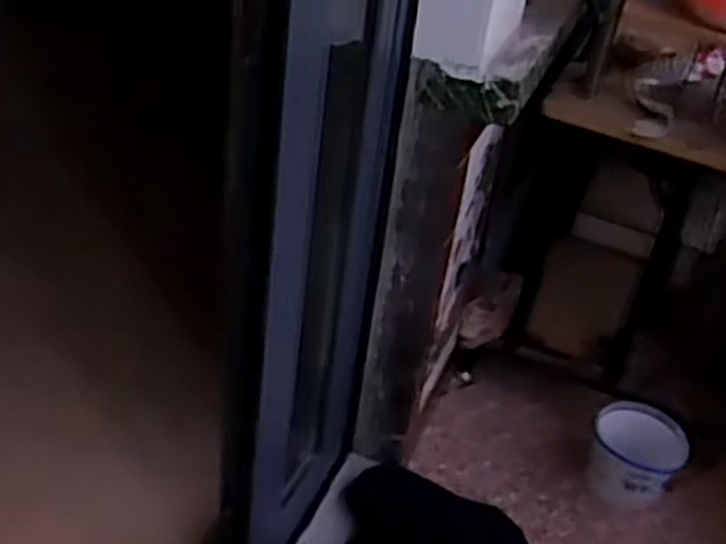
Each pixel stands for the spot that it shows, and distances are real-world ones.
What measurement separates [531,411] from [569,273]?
1.071ft

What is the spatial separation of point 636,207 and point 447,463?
930 millimetres

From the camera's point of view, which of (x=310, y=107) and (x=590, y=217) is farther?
(x=590, y=217)

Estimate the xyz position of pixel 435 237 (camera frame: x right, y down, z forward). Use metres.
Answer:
(0.127, -0.060, 1.582)

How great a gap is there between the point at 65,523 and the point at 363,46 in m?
1.017

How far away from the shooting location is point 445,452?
1.902 m

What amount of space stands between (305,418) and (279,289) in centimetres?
50.1

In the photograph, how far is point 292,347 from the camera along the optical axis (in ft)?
4.329

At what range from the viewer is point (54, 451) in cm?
182.7

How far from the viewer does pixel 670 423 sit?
5.880 ft

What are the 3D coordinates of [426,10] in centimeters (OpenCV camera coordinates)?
(9.5, -38.4, 135.3)

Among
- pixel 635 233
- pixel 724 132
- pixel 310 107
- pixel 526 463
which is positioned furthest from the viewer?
pixel 635 233

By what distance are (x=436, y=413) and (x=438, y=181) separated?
2.343ft

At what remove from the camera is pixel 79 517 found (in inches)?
66.19

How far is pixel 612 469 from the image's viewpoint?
181.4 centimetres

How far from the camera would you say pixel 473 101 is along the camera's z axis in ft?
4.618

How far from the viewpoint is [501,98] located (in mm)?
1392

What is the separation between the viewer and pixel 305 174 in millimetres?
1200

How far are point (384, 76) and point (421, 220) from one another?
29.2 centimetres

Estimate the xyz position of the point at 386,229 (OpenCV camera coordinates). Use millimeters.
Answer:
(43, -73, 1588)

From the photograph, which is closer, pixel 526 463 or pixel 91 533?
pixel 91 533

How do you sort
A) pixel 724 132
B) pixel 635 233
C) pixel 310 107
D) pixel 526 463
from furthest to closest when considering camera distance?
pixel 635 233
pixel 526 463
pixel 724 132
pixel 310 107
